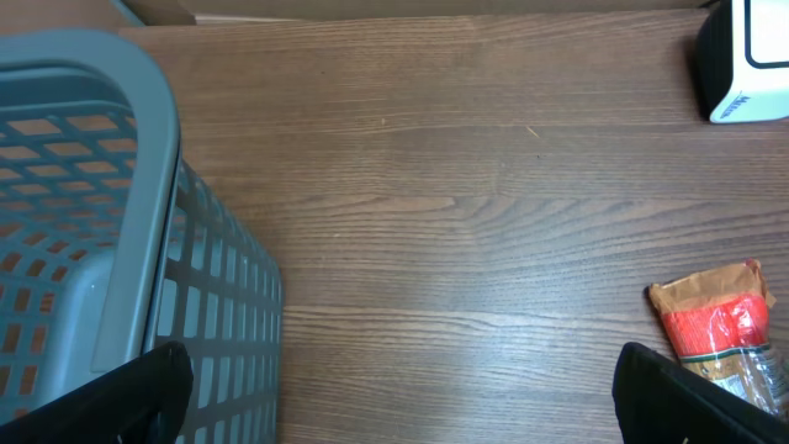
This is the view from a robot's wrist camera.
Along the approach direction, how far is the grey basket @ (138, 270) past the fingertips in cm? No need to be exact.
about 5 cm
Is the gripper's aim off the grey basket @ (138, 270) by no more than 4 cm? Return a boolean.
false
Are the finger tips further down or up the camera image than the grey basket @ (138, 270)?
down
